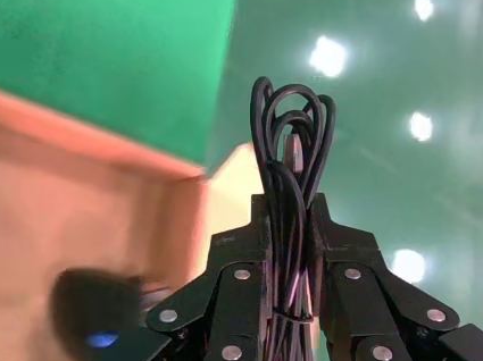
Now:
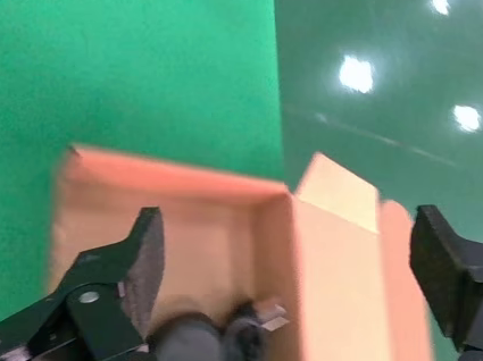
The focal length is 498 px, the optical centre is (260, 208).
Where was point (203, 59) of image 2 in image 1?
[148, 15]
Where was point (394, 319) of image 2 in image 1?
hidden
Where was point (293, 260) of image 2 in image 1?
[192, 246]
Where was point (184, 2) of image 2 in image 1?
out of view
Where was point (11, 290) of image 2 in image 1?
out of view
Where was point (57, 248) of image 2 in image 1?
out of view
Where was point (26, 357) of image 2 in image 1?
on the gripper
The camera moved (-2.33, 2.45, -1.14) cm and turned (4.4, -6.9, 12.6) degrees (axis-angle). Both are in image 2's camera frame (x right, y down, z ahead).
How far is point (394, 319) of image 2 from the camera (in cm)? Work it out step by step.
In image 1: hidden, so can't triangulate
Estimated depth ≈ 50.0 cm
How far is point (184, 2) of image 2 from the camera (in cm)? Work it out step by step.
In image 1: out of view, so can't triangulate
Estimated depth ≈ 47.4 cm
